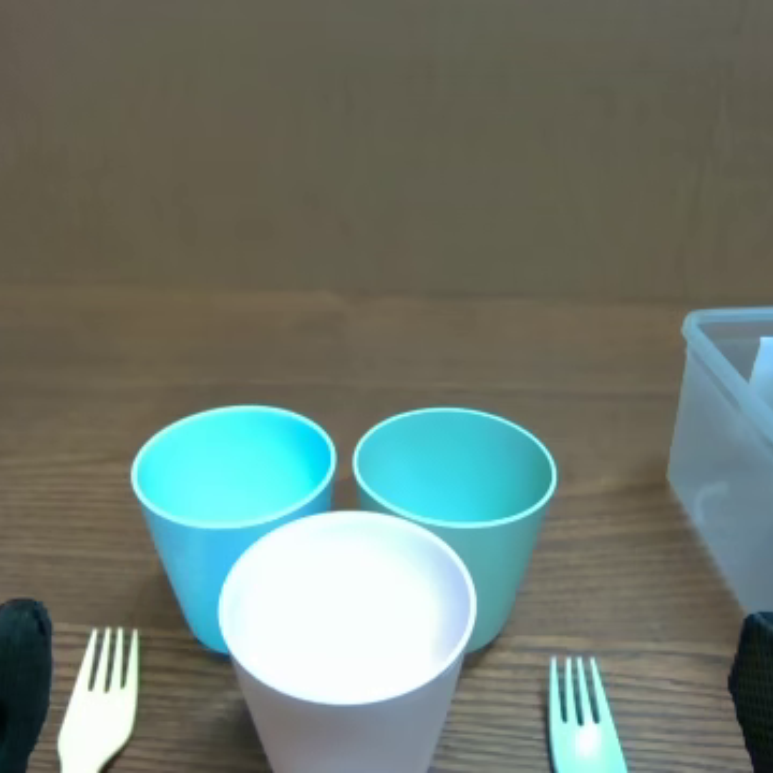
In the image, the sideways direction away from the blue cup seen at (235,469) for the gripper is right.
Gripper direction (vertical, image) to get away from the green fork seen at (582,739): up.
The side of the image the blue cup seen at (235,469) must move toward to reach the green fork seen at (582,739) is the right.
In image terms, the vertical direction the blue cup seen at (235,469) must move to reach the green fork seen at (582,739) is down.
